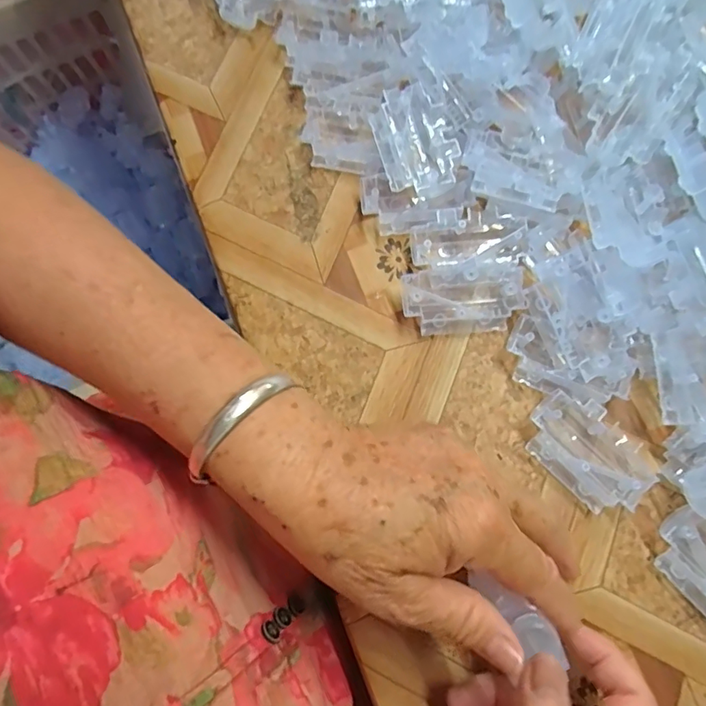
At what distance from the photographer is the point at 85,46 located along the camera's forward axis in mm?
836

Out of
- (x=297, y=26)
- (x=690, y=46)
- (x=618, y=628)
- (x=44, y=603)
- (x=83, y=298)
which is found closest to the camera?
(x=44, y=603)

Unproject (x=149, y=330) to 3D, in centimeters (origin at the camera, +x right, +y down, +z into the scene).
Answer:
(-8.5, -1.0, 21.1)

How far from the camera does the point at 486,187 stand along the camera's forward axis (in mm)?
301

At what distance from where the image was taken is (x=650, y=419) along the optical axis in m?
0.291

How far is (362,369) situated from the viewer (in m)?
0.302

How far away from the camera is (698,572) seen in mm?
263

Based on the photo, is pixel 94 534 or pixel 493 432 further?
pixel 493 432

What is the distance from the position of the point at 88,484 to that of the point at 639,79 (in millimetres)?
375

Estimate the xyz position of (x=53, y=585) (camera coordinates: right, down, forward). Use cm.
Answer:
(-11.2, 8.7, 18.9)

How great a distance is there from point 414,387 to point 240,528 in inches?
5.01

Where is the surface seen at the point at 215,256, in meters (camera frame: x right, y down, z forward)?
(-0.088, -0.062, 0.322)

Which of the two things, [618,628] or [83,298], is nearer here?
[83,298]

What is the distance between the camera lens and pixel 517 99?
0.309 m

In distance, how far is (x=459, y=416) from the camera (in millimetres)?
294

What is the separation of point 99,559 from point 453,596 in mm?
146

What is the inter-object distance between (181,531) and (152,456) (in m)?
0.041

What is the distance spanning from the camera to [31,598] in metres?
0.181

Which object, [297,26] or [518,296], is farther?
[297,26]

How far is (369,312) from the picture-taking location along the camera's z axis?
310 mm

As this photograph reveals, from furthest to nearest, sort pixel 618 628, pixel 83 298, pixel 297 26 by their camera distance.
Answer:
1. pixel 297 26
2. pixel 618 628
3. pixel 83 298

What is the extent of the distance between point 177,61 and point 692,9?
328mm

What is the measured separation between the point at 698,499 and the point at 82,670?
286 mm
